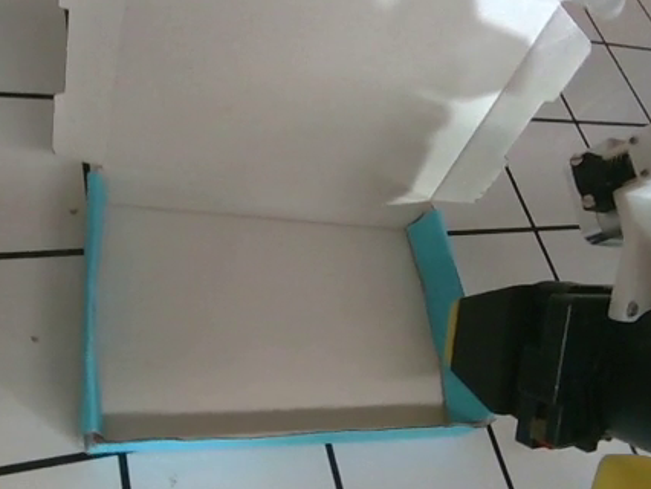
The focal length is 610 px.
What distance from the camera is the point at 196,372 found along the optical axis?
0.955 ft

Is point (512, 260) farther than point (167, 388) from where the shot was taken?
Yes

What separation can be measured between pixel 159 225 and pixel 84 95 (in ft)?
0.285

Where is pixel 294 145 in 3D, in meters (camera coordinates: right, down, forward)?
(-0.016, -0.050, 0.310)

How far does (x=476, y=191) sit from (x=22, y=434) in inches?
10.75

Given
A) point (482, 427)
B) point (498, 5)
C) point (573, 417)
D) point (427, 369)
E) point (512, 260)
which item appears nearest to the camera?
point (573, 417)

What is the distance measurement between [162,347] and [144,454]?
52mm

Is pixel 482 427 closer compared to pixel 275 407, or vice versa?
pixel 275 407

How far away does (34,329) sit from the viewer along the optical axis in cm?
27.0

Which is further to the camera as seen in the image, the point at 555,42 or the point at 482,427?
the point at 482,427

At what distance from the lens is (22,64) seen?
33.6 centimetres

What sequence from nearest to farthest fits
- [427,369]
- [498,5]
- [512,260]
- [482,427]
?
[498,5]
[482,427]
[427,369]
[512,260]

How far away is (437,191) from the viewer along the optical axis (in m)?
0.361

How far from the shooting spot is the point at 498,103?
31.8cm

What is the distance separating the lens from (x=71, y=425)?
25.6 centimetres

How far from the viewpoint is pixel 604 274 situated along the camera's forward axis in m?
0.447

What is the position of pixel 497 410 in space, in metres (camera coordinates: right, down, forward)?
(0.077, 0.074, 0.274)

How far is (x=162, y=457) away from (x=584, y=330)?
186 mm

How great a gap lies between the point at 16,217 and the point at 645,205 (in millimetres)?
284

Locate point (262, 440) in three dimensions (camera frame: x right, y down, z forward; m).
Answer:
(-0.030, 0.093, 0.282)

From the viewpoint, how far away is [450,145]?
1.092 ft

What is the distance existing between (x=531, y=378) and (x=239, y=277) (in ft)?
0.509

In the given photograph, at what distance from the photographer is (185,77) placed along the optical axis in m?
0.260
